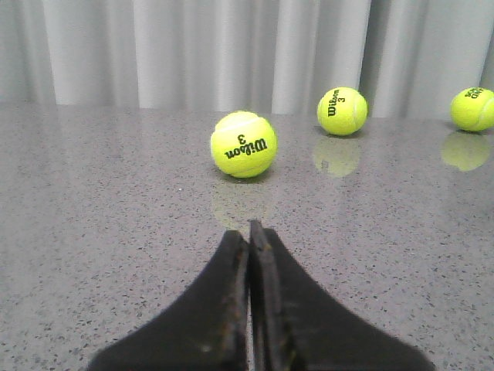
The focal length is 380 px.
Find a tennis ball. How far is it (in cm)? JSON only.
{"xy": [243, 144], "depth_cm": 33.9}
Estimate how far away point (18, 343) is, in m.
0.186
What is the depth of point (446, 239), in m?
0.289
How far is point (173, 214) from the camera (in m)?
0.304
